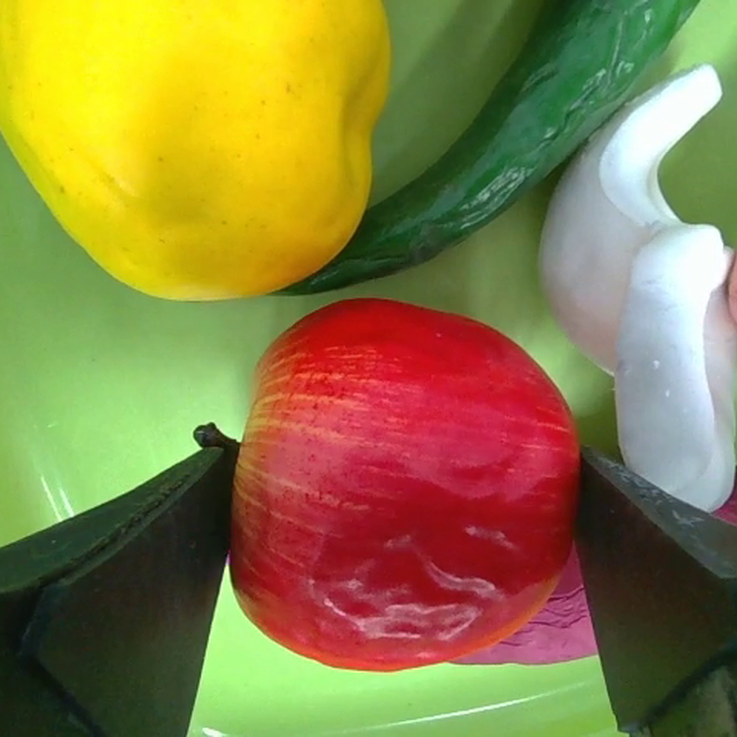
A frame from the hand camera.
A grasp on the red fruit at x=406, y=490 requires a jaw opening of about 6.2cm.
